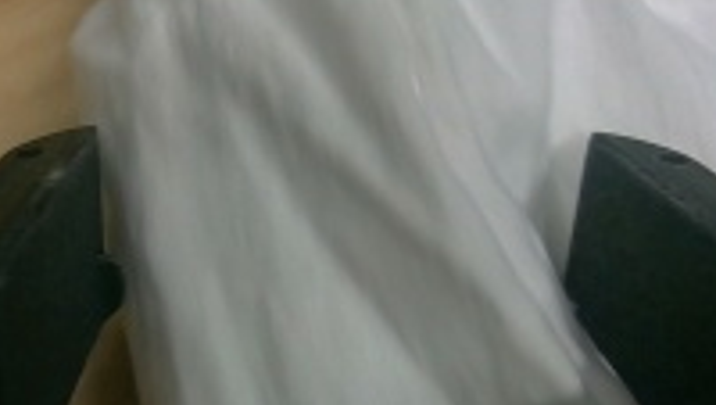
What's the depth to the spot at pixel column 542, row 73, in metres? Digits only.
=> 0.121
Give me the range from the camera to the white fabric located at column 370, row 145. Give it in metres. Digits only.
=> 0.098
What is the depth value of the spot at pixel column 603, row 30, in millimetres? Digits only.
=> 129
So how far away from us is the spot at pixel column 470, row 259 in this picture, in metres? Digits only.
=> 0.093
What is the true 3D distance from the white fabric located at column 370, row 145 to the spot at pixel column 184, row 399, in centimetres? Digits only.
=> 3.8
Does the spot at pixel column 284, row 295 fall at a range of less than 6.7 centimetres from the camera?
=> nope
